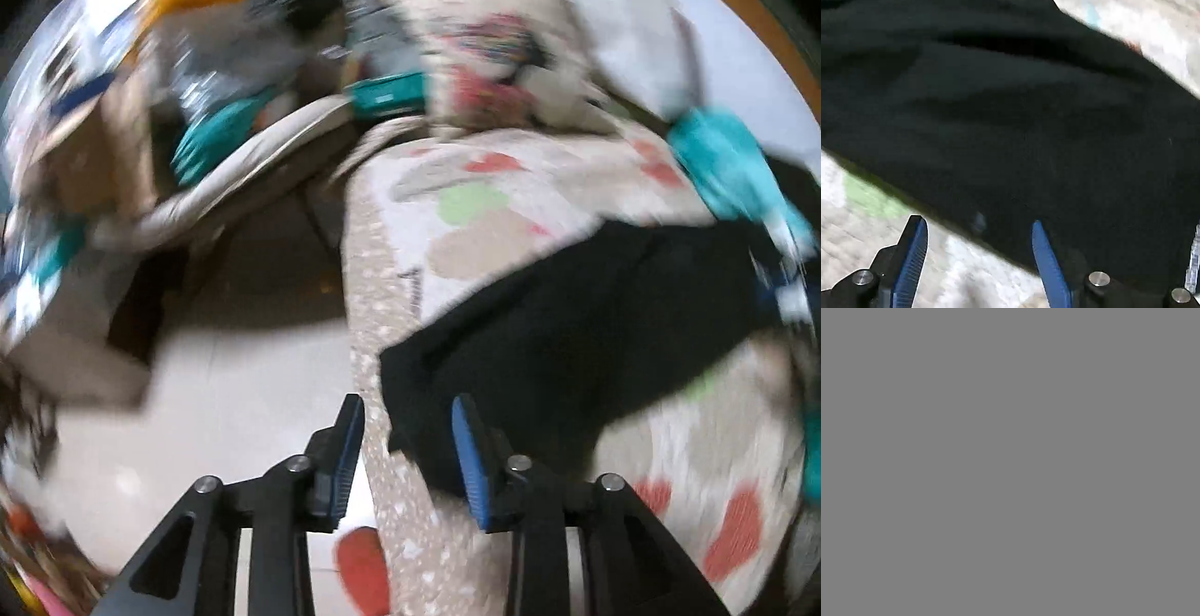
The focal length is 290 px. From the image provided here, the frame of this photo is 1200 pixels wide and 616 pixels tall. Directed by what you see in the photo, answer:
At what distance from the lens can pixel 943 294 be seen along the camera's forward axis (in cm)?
16.1

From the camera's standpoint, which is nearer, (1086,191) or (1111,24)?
(1086,191)

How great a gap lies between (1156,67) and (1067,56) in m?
0.08

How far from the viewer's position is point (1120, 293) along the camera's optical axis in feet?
0.23

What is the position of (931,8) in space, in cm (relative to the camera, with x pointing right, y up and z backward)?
(-6.6, 12.6, -21.6)

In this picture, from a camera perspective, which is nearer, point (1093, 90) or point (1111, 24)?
point (1093, 90)

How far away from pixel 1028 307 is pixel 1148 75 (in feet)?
0.64

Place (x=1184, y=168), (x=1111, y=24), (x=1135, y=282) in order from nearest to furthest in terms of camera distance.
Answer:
(x=1135, y=282)
(x=1184, y=168)
(x=1111, y=24)

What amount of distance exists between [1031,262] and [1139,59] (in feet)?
0.59

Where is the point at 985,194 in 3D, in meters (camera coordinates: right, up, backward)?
(-0.015, -0.025, -0.172)

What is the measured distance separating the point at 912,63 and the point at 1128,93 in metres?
0.16

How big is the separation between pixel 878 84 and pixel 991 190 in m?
0.12

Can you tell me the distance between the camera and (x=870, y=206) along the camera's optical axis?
17.3cm

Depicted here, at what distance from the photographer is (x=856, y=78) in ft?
0.63

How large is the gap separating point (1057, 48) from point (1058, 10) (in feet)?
0.17

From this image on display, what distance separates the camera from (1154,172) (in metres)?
0.18

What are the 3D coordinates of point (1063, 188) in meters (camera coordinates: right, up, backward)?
(0.033, -0.021, -0.176)

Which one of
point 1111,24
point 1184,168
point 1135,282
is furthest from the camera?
point 1111,24

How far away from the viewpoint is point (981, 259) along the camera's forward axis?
0.17m

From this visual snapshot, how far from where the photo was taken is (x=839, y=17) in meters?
0.20

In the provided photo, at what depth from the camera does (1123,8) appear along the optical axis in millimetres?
258

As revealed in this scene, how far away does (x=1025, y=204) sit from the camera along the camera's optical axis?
0.17 meters

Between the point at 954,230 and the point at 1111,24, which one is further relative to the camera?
the point at 1111,24
